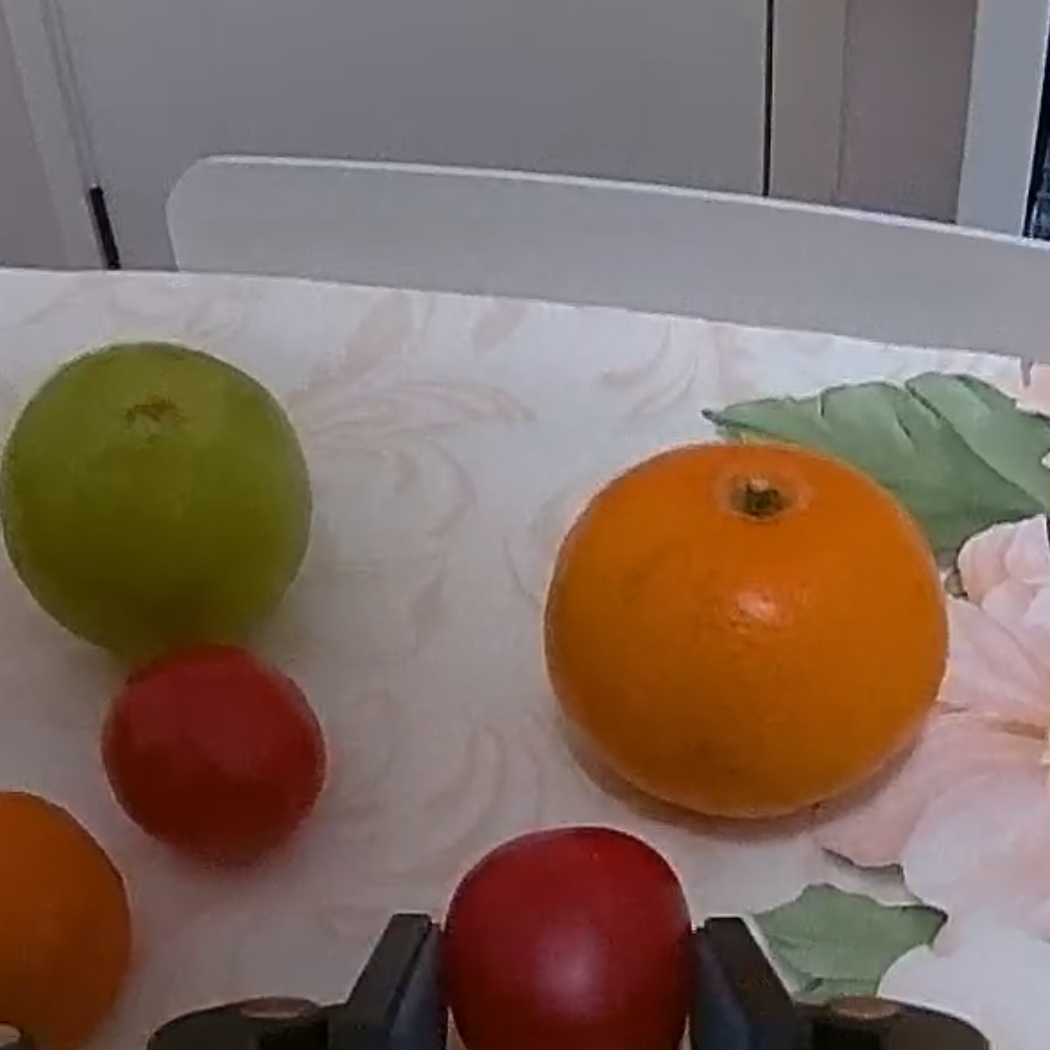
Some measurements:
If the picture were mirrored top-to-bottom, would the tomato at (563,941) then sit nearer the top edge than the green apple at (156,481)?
Yes
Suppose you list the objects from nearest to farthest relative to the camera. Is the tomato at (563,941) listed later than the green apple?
No
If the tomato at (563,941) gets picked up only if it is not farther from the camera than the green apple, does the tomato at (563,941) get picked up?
Yes
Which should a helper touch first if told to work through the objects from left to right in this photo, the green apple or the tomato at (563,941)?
The green apple
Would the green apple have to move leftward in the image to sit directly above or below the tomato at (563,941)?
No
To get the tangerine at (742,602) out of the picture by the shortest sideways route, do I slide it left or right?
Right
